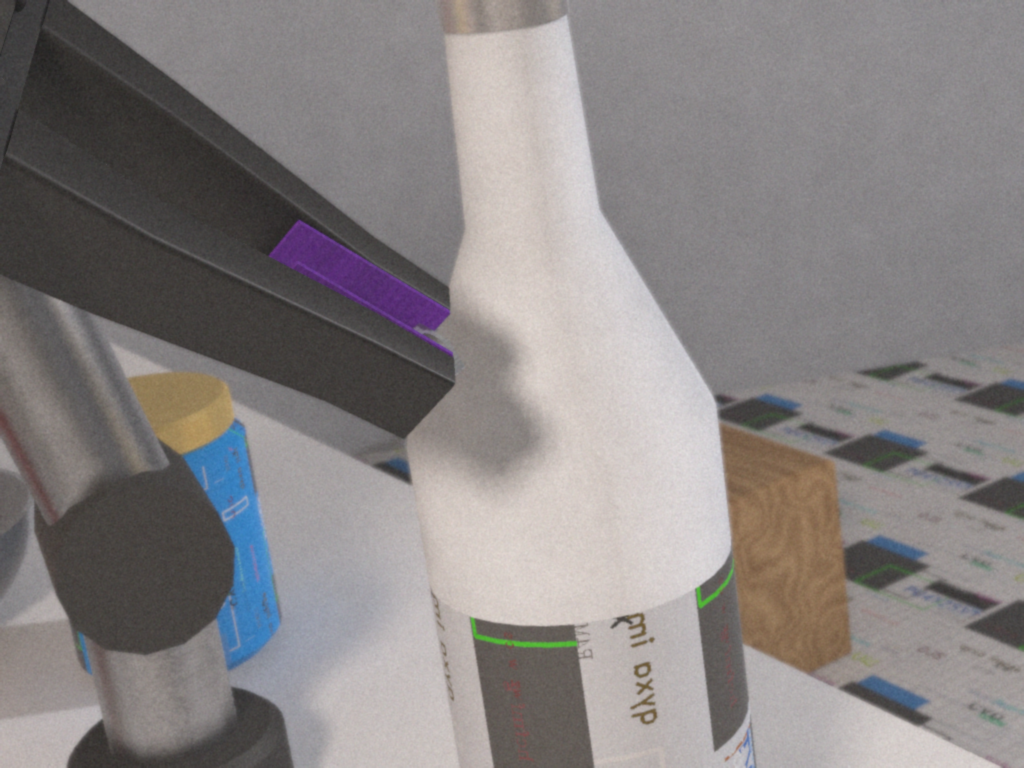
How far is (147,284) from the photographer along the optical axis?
1.082 ft

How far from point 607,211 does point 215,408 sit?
100.18 inches

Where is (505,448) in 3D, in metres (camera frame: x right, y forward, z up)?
(-0.001, 0.431, -0.015)

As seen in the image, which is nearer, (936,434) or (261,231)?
(261,231)

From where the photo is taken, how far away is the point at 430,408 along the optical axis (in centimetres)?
36.4

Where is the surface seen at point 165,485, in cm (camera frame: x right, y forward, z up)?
(-11.1, 60.7, -3.2)

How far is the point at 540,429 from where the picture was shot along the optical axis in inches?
16.90

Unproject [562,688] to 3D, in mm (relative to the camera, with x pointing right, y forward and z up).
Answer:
(12, 445, -71)

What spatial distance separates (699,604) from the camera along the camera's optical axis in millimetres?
450

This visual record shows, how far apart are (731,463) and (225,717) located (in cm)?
175.0

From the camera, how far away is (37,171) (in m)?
0.312

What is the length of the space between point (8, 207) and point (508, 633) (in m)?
0.177

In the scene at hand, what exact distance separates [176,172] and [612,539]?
135mm

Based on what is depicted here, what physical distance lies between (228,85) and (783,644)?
4.553ft

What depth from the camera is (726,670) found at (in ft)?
1.518

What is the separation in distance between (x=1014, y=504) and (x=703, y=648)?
2426 mm

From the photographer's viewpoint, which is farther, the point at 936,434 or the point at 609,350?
the point at 936,434

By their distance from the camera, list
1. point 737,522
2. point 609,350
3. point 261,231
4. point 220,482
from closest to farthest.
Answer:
point 261,231
point 609,350
point 220,482
point 737,522

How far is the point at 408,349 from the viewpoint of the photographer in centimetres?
35.8

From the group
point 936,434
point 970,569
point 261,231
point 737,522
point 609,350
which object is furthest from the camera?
point 936,434

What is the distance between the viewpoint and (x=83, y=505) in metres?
0.604

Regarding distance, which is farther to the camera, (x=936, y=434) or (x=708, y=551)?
(x=936, y=434)

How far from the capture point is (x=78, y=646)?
2.577 feet
